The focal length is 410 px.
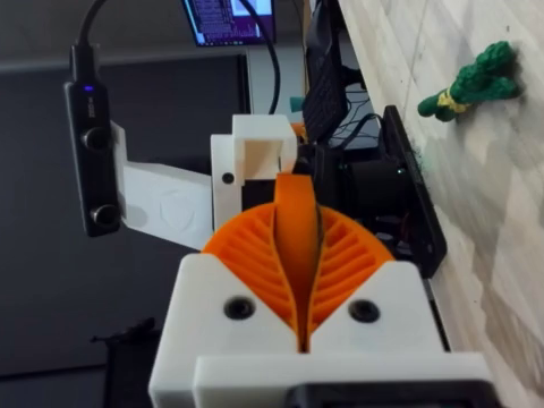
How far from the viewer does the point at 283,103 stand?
2.524m

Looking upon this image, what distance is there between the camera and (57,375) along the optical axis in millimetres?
1766

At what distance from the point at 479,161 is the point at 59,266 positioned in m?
2.162

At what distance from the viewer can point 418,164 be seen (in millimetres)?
423

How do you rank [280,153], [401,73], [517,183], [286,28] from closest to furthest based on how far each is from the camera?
1. [280,153]
2. [517,183]
3. [401,73]
4. [286,28]

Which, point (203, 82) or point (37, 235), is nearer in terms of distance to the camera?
point (37, 235)

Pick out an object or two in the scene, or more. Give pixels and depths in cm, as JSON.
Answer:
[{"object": "holder", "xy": [256, 164], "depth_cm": 22.0}, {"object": "green vegetable", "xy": [472, 83], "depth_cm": 24.9}]

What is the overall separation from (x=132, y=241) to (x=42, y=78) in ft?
4.645

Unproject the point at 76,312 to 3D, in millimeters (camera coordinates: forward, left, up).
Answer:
(1945, 892, -495)

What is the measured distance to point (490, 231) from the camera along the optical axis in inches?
11.56

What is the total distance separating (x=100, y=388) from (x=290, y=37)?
2197 mm

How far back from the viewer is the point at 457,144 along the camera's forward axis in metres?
0.331

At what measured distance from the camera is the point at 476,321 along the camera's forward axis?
331 millimetres

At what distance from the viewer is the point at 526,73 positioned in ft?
0.766

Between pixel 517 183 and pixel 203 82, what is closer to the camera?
pixel 517 183

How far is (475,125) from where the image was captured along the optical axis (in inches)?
11.75

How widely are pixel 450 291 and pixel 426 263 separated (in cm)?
3.6

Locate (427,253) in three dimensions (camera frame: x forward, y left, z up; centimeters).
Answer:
(39.3, -15.0, -4.8)
